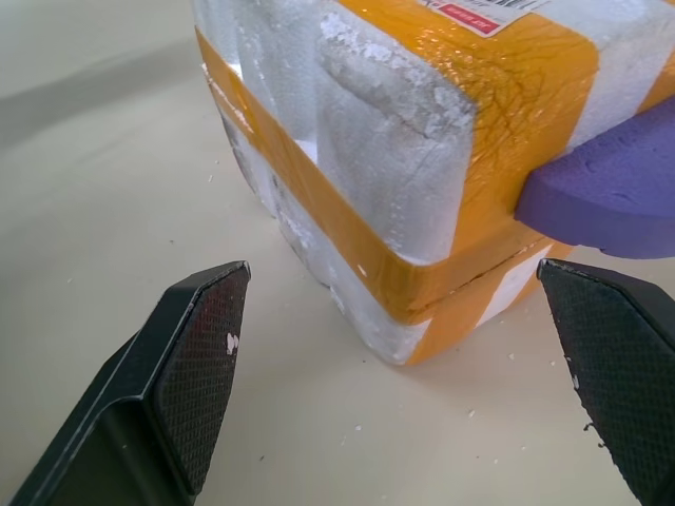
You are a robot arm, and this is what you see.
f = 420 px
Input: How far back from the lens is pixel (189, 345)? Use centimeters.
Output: 6.9
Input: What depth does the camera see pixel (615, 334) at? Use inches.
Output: 2.9
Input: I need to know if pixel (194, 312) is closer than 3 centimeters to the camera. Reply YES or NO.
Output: NO.
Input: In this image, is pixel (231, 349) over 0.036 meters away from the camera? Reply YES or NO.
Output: YES.
